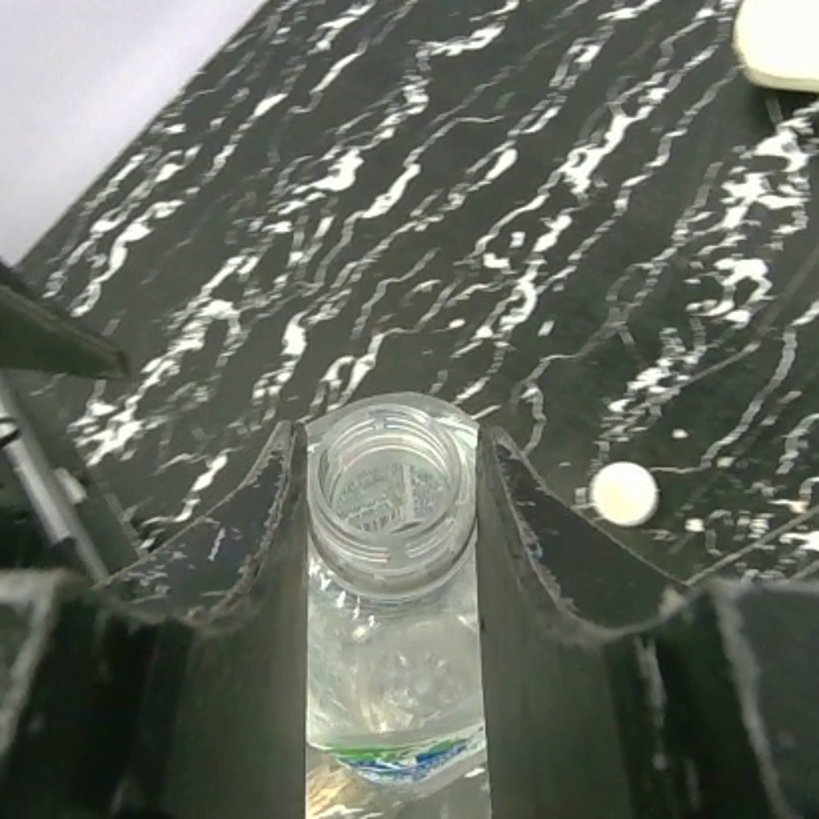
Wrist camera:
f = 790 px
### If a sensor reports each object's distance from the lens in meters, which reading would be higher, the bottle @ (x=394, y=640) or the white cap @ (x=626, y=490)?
the white cap

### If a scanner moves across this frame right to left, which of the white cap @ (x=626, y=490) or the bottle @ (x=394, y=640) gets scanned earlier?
the white cap

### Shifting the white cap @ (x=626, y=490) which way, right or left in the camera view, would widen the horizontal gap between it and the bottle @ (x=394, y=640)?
right

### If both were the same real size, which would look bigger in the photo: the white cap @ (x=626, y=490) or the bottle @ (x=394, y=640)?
the bottle

